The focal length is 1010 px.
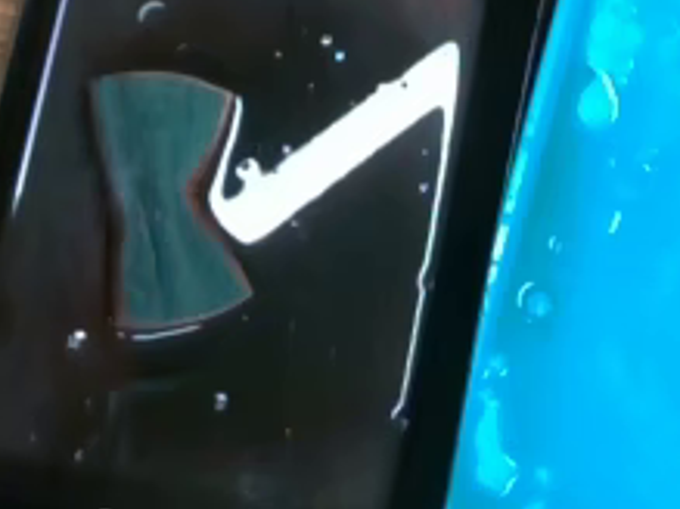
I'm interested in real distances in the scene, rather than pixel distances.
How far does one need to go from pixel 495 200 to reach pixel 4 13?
0.669 feet

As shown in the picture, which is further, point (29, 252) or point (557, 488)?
point (557, 488)

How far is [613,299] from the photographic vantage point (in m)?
0.430

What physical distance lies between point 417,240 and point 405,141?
0.041 metres

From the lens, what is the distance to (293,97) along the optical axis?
0.399m

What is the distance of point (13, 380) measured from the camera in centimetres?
37.7

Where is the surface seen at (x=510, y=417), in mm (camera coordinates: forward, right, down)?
(420, 69, 65)

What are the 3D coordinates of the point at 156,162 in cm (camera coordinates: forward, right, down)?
(38.6, -7.1, -3.6)

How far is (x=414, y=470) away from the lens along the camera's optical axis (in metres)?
0.404

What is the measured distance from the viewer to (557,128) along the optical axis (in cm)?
42.4

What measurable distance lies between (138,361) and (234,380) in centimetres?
3.7

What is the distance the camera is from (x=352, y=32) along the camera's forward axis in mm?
404

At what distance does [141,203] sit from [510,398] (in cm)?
16.9

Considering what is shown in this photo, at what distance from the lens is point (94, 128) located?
15.01 inches

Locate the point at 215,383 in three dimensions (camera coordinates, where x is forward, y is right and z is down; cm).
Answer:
(39.4, -4.8, 4.9)

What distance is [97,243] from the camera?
38.3 centimetres

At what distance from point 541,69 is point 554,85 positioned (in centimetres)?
1.1

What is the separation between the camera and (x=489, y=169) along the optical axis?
406 millimetres

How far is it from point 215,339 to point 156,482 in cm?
5.7
